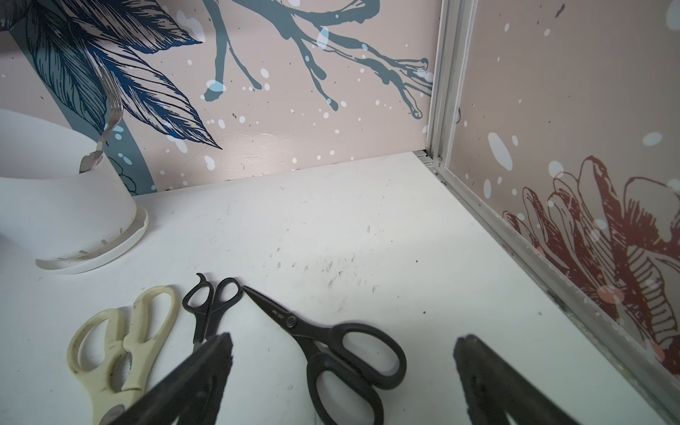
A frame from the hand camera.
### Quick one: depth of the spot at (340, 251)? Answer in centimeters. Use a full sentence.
From the viewpoint of this photo, the spot at (340, 251) is 28.2 cm away.

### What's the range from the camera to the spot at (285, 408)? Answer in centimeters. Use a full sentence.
Along the camera's viewing axis, the spot at (285, 408) is 17.0 cm out.

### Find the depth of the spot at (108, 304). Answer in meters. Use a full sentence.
In camera coordinates, the spot at (108, 304) has a depth of 0.243 m.

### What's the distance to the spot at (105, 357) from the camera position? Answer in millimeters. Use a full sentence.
The distance from the camera to the spot at (105, 357) is 201 mm.

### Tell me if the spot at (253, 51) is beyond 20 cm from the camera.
Yes

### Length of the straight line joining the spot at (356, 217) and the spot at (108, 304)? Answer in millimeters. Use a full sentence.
The actual distance between the spot at (356, 217) and the spot at (108, 304) is close to 287 mm.

